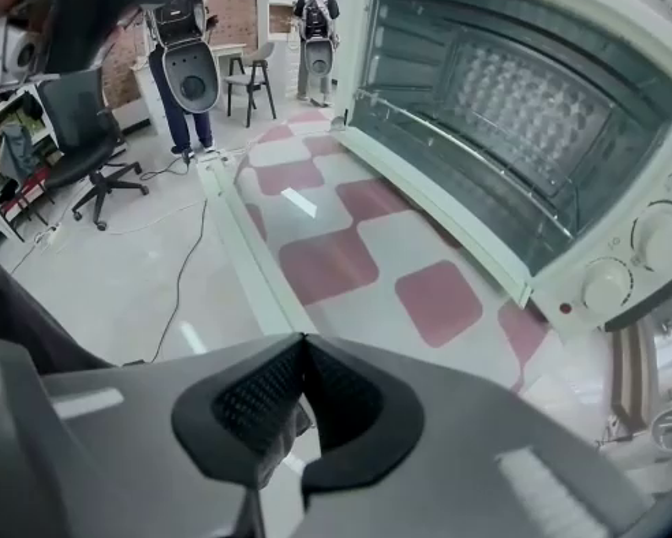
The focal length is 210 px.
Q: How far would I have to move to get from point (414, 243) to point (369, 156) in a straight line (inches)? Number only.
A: 5.5
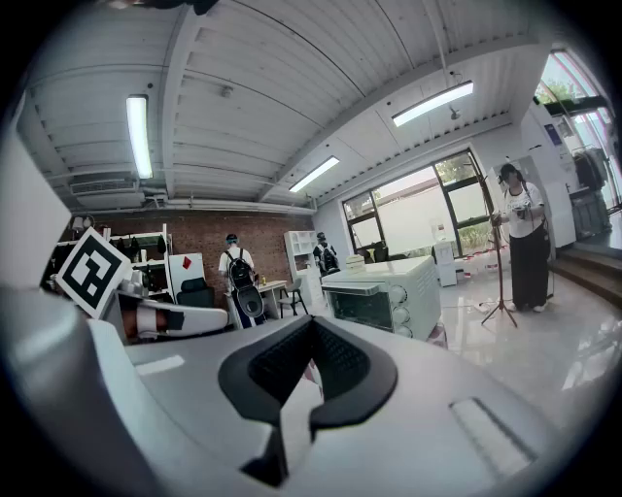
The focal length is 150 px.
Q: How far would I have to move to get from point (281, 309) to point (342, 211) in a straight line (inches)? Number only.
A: 117.8
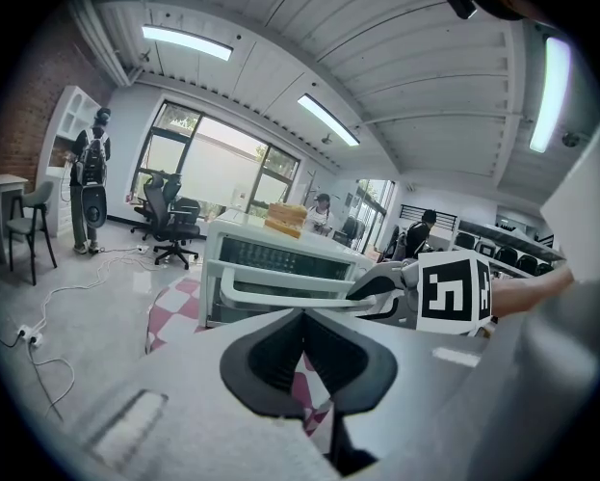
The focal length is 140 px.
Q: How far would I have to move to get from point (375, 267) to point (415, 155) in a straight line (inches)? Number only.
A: 127.1
